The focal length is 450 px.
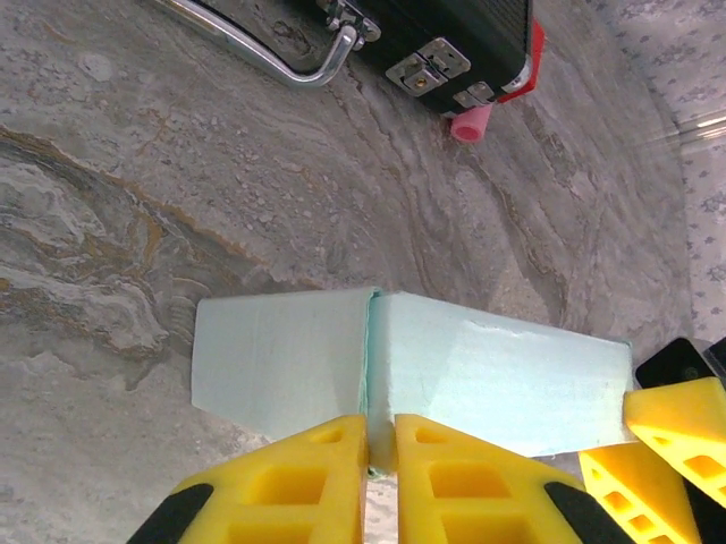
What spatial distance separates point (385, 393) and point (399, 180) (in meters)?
0.180

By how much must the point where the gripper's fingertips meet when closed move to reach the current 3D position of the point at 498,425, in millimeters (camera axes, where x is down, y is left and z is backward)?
(8, -35, -31)

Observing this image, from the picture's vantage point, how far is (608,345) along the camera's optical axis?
181 mm

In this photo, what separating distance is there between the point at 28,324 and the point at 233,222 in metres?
0.080

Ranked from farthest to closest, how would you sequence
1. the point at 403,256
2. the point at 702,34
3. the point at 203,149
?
1. the point at 702,34
2. the point at 403,256
3. the point at 203,149

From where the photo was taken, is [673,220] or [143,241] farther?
[673,220]

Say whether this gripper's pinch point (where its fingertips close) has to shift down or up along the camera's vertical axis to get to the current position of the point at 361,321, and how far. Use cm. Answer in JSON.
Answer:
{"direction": "up", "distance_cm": 2.4}

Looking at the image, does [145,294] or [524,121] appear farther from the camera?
[524,121]

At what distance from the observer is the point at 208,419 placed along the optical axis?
6.78 inches

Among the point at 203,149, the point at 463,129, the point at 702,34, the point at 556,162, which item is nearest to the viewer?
the point at 203,149

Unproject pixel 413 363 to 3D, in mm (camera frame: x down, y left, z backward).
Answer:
(21, -11, -105)

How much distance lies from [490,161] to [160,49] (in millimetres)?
229

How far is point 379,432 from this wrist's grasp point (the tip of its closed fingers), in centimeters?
0.4

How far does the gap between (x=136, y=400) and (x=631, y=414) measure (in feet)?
0.623

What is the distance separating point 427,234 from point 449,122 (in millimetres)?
84

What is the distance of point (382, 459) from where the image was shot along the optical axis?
0.095m

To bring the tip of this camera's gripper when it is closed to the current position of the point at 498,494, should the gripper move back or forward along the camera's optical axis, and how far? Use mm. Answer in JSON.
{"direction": "back", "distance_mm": 26}

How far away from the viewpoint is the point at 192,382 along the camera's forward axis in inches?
6.67

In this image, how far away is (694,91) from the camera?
67.3 centimetres

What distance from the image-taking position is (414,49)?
0.732ft

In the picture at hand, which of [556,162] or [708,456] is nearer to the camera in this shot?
[708,456]

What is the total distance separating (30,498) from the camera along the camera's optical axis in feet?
0.441

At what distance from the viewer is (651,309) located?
20.53 inches

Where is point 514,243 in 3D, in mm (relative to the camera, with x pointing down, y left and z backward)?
(-22, -110, -335)

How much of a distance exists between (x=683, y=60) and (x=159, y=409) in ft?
2.530

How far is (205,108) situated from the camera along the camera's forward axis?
0.186 metres

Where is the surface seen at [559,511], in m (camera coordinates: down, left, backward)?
(0.030, -0.024, -0.056)
